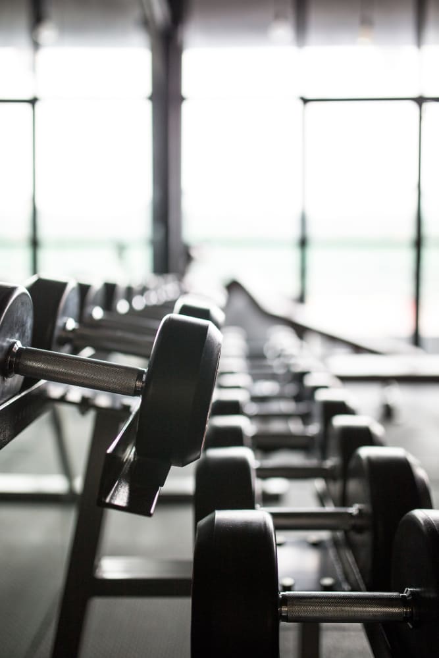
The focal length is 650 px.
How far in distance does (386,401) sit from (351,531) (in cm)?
274

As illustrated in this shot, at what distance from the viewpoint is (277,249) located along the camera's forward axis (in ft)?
16.4

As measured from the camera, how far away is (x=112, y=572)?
1106 mm

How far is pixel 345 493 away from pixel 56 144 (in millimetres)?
4175

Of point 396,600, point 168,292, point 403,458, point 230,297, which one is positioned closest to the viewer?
point 396,600

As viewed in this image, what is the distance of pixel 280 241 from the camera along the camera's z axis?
5.01 m

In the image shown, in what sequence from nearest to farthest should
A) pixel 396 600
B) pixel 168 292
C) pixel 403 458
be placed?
pixel 396 600 → pixel 403 458 → pixel 168 292

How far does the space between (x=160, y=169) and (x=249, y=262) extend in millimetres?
1027

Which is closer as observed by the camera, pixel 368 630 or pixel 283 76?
pixel 368 630

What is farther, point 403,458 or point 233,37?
point 233,37

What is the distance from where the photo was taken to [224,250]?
504cm

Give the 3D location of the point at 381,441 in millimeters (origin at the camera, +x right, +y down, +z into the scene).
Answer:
(300, 209, 1211)

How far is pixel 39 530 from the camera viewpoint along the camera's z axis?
1919 millimetres

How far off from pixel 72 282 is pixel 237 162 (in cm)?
445

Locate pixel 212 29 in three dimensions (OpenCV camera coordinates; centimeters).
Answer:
(-6, -233, 509)

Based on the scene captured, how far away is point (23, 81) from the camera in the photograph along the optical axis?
4766mm

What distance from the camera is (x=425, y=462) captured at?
2736 millimetres

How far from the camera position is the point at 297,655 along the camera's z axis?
1224 mm

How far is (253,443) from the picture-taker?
166 cm

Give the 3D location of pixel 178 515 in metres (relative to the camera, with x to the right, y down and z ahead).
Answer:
(-0.13, 0.60, 2.10)

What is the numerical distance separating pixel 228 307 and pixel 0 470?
2.98m

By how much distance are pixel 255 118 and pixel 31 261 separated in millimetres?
1986

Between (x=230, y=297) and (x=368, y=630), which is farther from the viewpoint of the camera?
(x=230, y=297)
